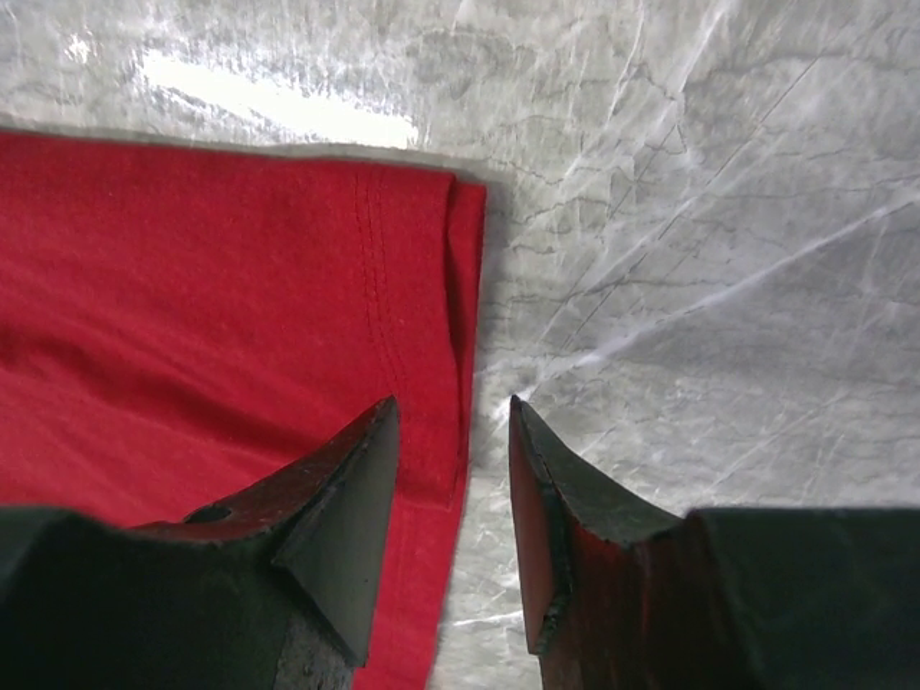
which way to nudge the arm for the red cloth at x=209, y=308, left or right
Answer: left
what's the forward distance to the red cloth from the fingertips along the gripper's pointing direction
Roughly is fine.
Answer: about 43 millimeters
